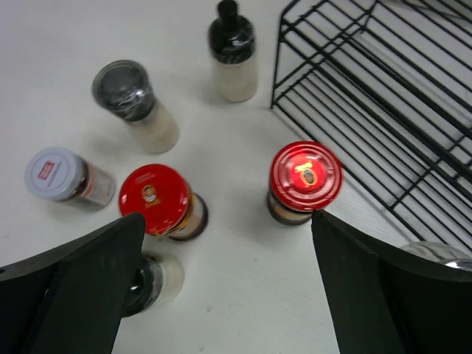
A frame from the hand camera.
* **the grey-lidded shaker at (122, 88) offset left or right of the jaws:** 11.1 centimeters to the left
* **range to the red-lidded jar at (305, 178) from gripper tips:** 13.0 centimeters
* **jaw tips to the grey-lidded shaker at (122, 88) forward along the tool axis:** 18.0 centimeters
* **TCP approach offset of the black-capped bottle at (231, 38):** 25.1 centimeters
